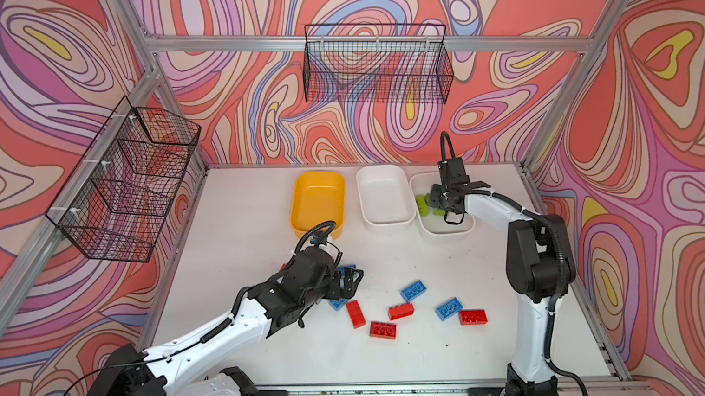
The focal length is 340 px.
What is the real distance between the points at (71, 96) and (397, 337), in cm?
90.1
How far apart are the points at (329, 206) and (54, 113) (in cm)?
71.7
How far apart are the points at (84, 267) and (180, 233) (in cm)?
39.1
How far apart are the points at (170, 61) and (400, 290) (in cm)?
91.7
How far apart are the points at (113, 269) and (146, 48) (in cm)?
58.1
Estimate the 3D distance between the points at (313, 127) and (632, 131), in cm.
87.9
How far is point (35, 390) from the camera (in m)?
0.60
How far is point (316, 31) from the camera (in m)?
0.93
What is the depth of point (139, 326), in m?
0.90
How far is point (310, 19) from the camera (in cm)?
91.2
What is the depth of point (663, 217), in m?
0.72
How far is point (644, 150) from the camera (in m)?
0.78
